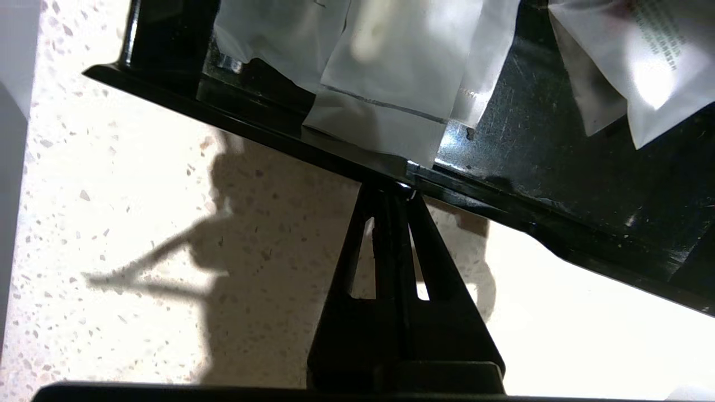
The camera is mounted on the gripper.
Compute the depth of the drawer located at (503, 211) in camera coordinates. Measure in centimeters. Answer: 13.0
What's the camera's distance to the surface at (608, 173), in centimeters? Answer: 13.3
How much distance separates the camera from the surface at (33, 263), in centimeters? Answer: 16.6
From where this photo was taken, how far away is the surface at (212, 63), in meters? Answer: 0.131
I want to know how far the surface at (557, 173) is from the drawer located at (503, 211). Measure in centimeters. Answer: 2.7
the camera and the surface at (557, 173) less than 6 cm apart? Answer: No
